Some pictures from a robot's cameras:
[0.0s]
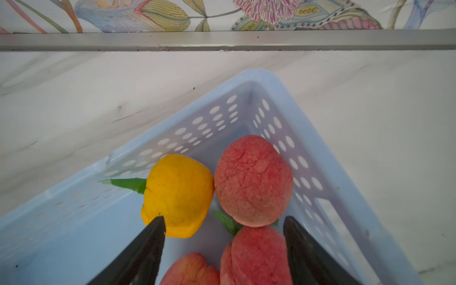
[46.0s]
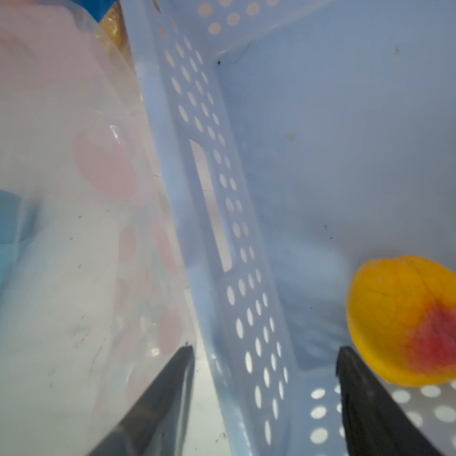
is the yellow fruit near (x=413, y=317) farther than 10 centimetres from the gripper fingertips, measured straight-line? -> no
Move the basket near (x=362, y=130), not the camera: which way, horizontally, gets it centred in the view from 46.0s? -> left
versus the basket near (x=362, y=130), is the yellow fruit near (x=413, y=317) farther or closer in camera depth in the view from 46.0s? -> closer
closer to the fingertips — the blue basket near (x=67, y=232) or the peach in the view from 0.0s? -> the peach
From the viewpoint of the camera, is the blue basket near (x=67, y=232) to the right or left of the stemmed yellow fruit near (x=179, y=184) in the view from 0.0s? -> left
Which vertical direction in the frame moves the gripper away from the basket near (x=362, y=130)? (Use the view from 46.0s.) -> down
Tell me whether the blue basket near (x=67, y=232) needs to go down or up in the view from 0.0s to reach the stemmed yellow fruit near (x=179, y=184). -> up
